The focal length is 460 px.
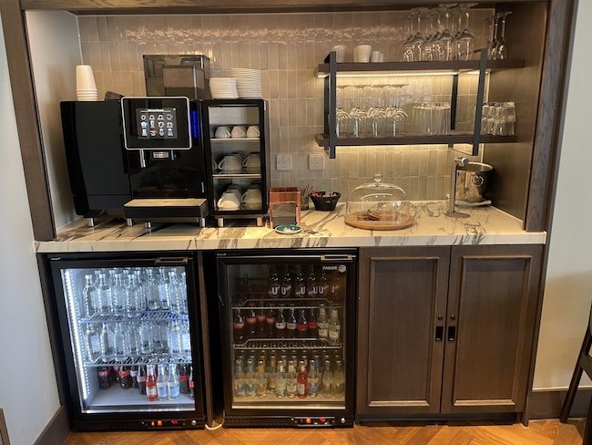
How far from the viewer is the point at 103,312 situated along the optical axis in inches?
91.3

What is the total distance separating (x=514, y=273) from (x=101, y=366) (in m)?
2.11

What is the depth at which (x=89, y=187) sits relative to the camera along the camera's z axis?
224 cm

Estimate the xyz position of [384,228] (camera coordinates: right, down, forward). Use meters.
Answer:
(0.42, 0.03, 2.17)

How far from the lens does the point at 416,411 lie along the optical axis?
2322 mm

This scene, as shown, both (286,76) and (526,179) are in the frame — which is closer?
(526,179)

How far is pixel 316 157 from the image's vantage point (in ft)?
8.88

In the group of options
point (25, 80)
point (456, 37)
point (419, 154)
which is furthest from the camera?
point (419, 154)

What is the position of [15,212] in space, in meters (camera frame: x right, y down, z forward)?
(-1.19, -0.04, 1.96)

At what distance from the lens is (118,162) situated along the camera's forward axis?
2221mm

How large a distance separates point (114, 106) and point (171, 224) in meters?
0.63

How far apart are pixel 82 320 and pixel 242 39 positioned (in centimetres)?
171

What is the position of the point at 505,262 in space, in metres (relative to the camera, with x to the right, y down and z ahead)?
(0.97, 0.18, 2.13)

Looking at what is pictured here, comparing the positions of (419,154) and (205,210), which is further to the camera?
(419,154)

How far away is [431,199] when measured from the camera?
2.78 meters

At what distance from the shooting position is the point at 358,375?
2.28 m

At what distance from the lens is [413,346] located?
7.36 ft

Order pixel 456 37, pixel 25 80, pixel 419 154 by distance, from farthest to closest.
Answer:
pixel 419 154, pixel 456 37, pixel 25 80

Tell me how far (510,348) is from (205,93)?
6.66 ft

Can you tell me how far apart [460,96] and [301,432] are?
2.02 m

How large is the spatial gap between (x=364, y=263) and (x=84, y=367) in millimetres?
1498

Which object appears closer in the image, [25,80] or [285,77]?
[25,80]

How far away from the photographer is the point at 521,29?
2.18m
